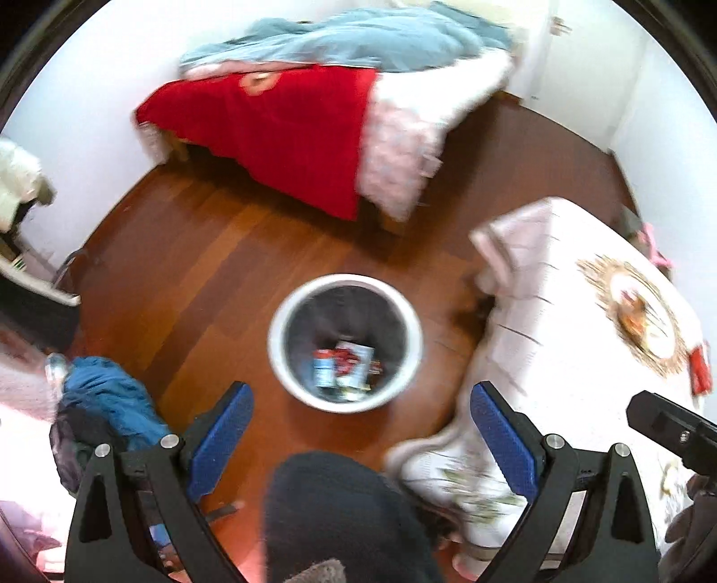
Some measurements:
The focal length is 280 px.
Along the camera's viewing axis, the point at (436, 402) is 65.9 cm out.
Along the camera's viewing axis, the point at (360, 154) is 62.1 cm out.
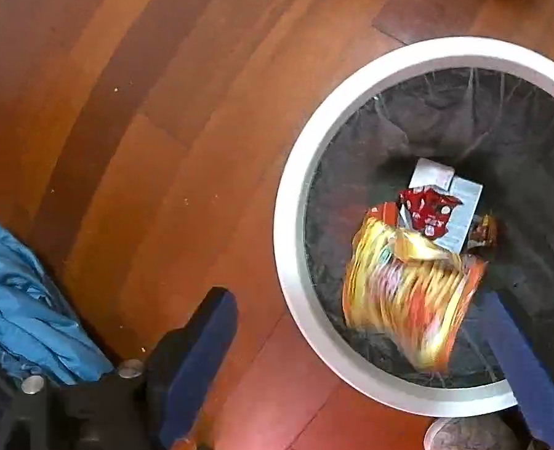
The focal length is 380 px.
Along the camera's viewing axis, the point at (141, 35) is 55.8 cm out.
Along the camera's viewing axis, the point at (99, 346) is 60.1 cm out.
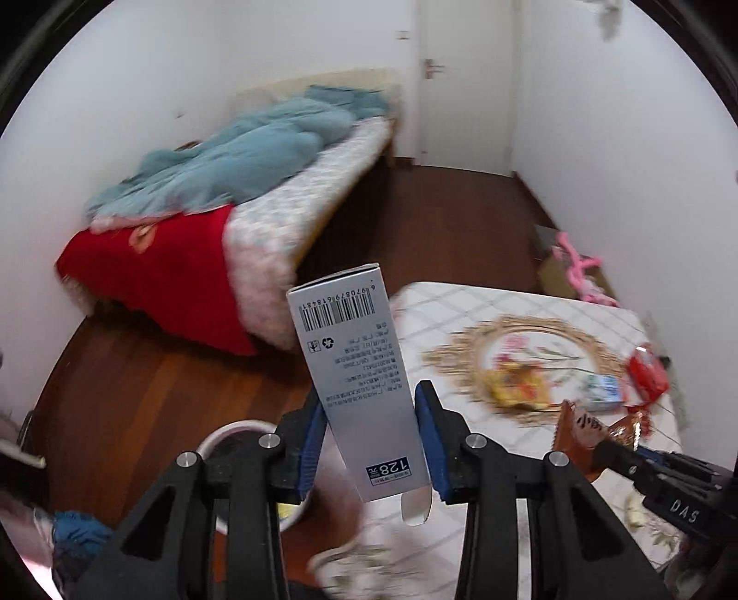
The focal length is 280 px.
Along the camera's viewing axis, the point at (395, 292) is 115.8 cm out.
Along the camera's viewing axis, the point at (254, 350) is 85.4 cm out.
